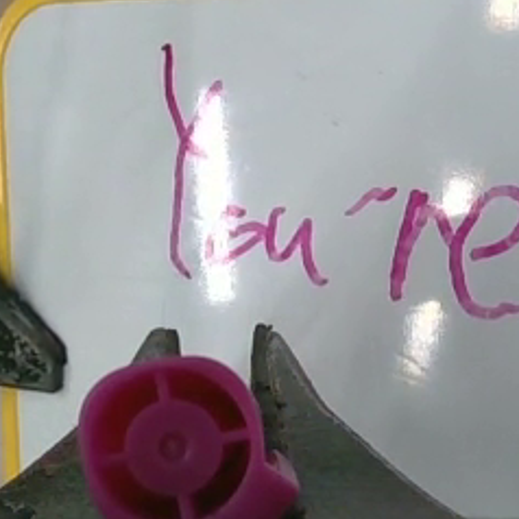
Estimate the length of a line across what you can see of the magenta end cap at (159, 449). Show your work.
Real size: about 1.6 cm
Edge pixels: (81, 449), (264, 449)
Apparent size = 264 - 81 = 183 px
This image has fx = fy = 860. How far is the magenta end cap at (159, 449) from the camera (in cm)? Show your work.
Distance = focal length * real size / apparent size = 860 * 1.6 / 183 = 7.5 cm
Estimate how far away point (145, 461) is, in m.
0.08
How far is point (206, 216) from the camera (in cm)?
21.6
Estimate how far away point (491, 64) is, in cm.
17.6
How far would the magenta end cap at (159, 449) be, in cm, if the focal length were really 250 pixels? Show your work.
Distance = focal length * real size / apparent size = 250 * 1.6 / 183 = 2.2 cm
